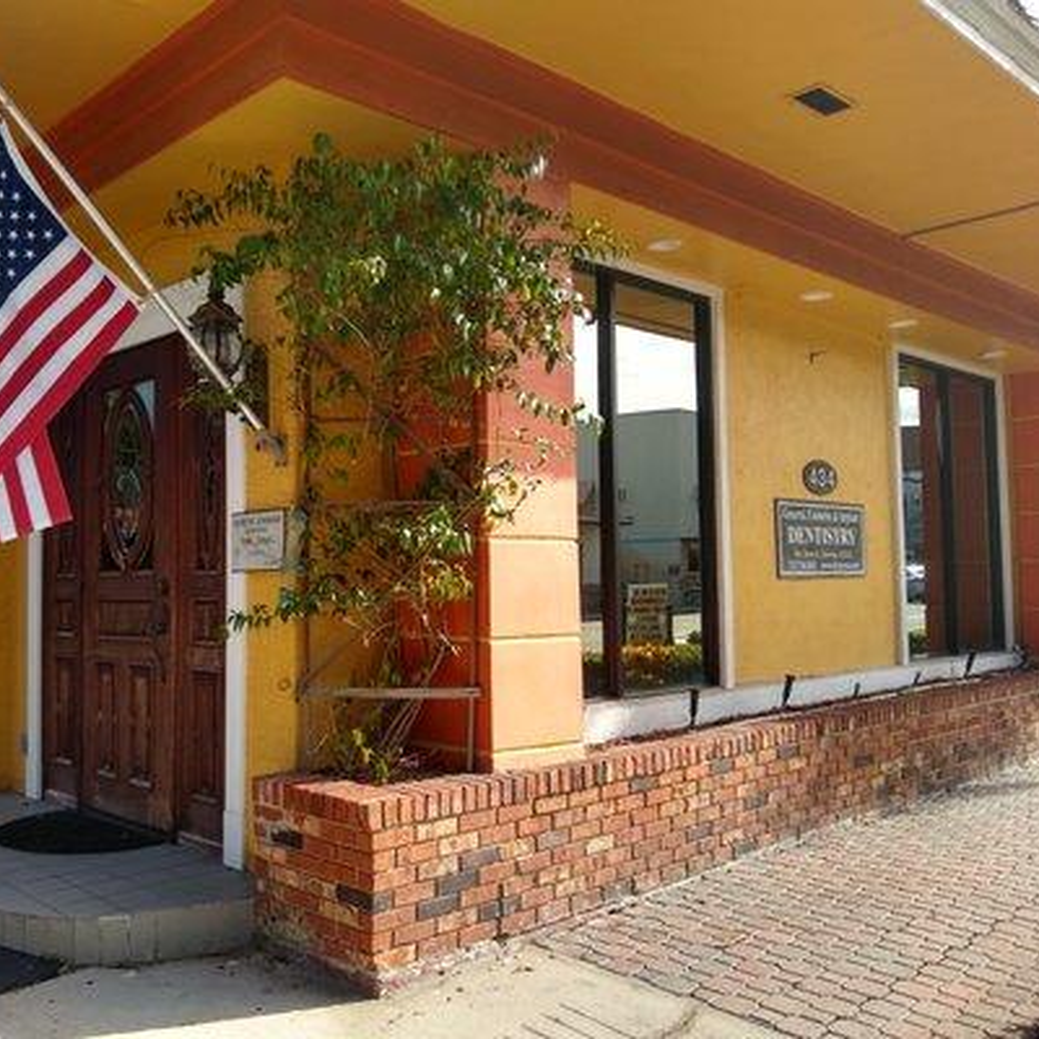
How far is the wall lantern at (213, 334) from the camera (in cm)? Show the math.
Edges: (197, 307), (241, 369)
Actual span ≈ 30.6 cm
Apparent span = √((241 − 197)² + (369 − 307)²) = 76 px
Focal length ≈ 1150 px
Distance = focal length × actual span / apparent span = 1150 × 30.6 / 76 = 463.0 cm
